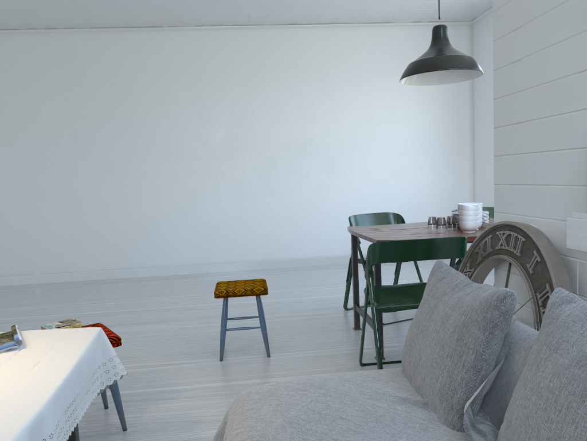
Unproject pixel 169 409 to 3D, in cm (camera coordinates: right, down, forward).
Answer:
(-77, 112, 316)

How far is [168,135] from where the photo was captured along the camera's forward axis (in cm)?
761

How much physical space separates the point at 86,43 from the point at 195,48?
1.55 meters

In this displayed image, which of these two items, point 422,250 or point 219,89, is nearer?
point 422,250

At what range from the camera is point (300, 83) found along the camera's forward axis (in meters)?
7.73

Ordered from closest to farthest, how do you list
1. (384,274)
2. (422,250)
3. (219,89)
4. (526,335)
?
(526,335)
(422,250)
(384,274)
(219,89)

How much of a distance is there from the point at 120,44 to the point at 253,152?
8.10 ft

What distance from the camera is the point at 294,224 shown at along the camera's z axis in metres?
7.93

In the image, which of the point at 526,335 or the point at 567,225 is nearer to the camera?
the point at 526,335

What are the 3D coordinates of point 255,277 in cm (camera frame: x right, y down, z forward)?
(-54, 68, 728)

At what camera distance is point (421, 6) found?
7.07 metres

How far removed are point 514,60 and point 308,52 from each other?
563cm

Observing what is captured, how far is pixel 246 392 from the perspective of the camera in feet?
7.40

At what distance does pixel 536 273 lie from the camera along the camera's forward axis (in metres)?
2.20

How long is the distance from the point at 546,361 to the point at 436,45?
10.4ft

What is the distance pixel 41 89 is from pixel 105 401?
5760 mm

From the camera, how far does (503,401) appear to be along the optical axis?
5.69 feet

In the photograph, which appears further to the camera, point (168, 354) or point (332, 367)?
point (168, 354)

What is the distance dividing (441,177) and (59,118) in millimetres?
5858

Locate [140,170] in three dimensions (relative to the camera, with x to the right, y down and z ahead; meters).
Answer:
(-2.29, -0.88, 7.62)

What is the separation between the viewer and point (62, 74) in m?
7.38

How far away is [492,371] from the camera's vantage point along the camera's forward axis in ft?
5.59

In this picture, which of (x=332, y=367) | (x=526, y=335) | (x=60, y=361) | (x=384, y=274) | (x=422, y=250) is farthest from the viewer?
(x=384, y=274)
